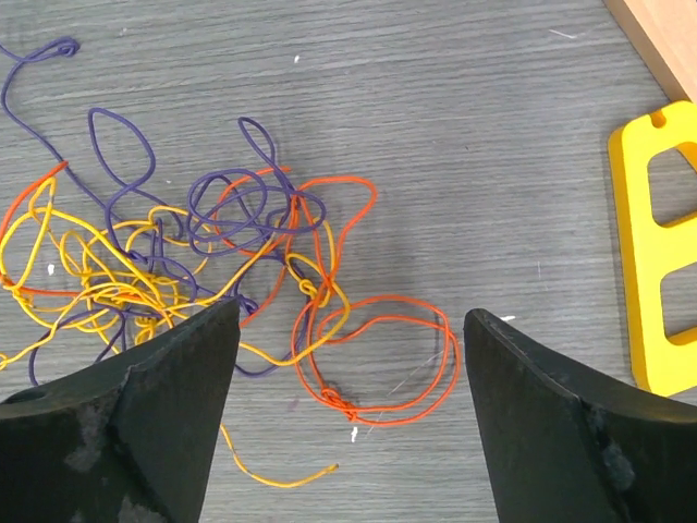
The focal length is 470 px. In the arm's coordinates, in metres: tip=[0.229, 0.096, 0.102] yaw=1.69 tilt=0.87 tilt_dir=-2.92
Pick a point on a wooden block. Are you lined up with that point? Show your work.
Wooden block: pixel (669, 27)
Going straight down, the gripper lands at: (373, 293)
Offset right in the image ≈ 0.135 m
Offset up in the image ≈ 0.123 m
Image right, in the arm's axes = (cos(yaw), sin(yaw)) = (cos(1.69), sin(1.69)) = (-0.119, 0.993)
Image up, in the arm's axes = (-sin(yaw), cos(yaw)) = (-0.993, -0.119)
Move = offset right × image right + offset up × image up = 0.135 × (-0.119, 0.993) + 0.123 × (-0.993, -0.119) = (-0.138, 0.119) m
Goal = tip + move = (0.229, 0.096) + (-0.138, 0.119) = (0.091, 0.215) m
Distance to move = √((-0.138)² + 0.119²) = 0.182 m
Lined up (within 0.02 m)? 0.182 ≥ 0.02, so no
